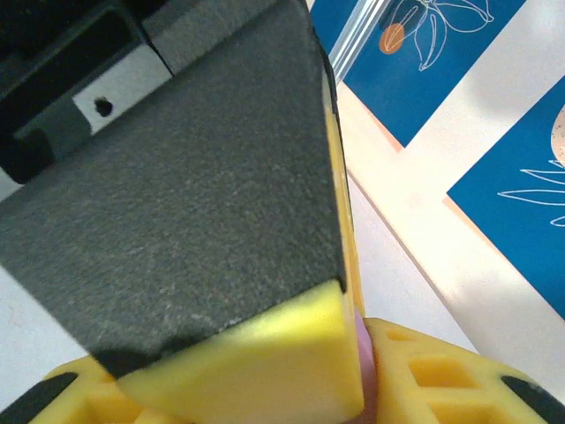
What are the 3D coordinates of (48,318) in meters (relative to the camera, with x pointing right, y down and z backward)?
(-0.215, 0.098, -0.317)

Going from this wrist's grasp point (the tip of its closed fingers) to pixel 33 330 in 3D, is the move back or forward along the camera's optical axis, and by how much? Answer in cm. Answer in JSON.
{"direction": "forward", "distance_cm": 21.0}

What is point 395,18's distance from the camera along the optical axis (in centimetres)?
70.1

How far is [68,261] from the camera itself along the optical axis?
0.047 m

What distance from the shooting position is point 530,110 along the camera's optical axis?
51.1 cm

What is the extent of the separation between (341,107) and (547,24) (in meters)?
0.406

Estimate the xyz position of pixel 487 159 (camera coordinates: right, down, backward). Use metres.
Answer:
(0.336, -0.086, -0.559)

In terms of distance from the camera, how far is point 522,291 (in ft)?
1.701

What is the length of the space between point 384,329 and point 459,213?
0.588 meters

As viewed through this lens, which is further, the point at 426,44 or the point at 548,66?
the point at 426,44

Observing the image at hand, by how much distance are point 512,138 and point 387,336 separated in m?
0.578

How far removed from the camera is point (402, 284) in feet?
1.911

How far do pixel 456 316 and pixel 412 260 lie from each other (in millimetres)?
122

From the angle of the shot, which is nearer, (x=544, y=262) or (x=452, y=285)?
(x=544, y=262)

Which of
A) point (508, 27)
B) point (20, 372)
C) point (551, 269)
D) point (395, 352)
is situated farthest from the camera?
point (508, 27)

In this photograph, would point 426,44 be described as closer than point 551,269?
No

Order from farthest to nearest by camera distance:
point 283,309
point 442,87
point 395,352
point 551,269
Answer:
point 442,87 > point 551,269 > point 395,352 > point 283,309

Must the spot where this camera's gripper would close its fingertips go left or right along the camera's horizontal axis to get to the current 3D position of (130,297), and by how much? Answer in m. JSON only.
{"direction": "left", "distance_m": 0.022}

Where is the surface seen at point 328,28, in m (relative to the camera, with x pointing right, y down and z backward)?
(0.103, -0.391, -0.736)

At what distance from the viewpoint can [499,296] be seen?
0.544 metres

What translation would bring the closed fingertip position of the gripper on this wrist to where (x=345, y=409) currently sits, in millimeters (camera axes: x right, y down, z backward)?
(10, 0, 35)

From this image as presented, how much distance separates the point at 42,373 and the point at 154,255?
1.073 ft

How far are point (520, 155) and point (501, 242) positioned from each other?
0.137 m

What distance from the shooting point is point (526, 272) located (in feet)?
1.687

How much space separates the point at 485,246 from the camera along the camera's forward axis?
56.1cm

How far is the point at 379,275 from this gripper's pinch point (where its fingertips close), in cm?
51.3

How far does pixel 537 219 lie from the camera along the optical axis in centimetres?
50.3
